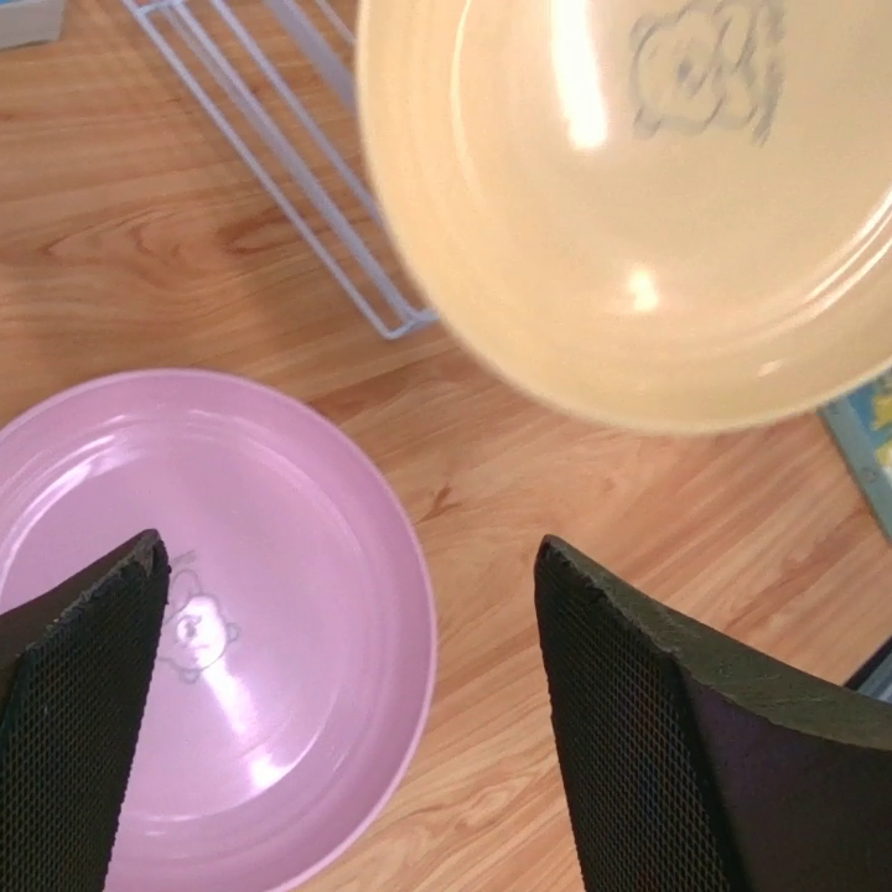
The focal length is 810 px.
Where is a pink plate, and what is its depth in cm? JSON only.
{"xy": [183, 454], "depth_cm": 32.9}
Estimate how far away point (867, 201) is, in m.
0.237
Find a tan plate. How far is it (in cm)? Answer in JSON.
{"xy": [712, 187], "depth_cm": 23.5}
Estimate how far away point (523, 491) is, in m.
0.417
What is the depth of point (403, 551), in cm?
34.5
